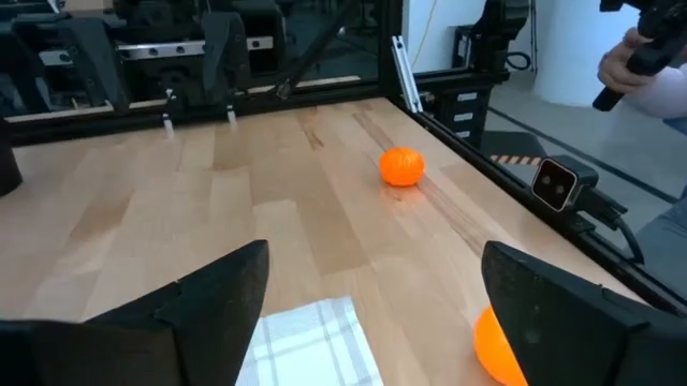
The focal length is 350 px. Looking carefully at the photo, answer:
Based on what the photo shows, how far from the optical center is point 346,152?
50.3 centimetres

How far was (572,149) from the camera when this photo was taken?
249.4 cm

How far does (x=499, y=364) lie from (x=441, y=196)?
0.704ft

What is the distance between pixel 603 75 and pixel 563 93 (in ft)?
10.865

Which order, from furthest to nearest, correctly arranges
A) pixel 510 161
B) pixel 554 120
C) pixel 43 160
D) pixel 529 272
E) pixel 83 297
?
pixel 554 120 > pixel 510 161 > pixel 43 160 > pixel 83 297 > pixel 529 272

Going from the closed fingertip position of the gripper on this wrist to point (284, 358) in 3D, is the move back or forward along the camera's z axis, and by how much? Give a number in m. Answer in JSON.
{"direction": "forward", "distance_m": 0.118}

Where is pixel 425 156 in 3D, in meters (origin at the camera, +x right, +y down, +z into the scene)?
(0.110, -0.057, 0.484)

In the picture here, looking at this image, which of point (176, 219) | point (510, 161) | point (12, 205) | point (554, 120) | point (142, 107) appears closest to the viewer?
point (176, 219)

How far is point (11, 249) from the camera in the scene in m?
0.346

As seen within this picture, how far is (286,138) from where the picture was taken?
21.72 inches

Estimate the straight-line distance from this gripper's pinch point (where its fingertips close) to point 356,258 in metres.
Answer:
0.210

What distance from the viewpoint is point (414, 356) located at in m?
0.232

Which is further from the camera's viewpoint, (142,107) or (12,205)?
(142,107)

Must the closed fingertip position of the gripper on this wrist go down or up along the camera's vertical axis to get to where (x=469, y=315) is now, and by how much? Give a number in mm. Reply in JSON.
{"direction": "down", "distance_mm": 70}

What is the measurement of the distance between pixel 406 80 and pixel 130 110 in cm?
52.0

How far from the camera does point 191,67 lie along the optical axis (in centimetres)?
29.1

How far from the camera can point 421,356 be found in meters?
0.231

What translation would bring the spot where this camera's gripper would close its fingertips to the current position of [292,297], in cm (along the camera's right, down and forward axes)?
(-5.4, 6.2, 17.0)

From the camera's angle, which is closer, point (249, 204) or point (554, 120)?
point (249, 204)

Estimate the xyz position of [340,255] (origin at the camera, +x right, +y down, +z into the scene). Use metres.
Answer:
(-0.005, 0.054, 0.320)

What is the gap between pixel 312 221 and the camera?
0.367 m

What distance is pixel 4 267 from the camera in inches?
12.73

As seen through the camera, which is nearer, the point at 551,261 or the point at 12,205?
the point at 551,261

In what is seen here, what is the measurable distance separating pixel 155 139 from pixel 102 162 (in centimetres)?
8.7

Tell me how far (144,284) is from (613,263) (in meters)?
0.402

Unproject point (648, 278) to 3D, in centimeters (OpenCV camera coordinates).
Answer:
(24.2, 6.5, 27.5)

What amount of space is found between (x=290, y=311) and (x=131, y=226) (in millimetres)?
226
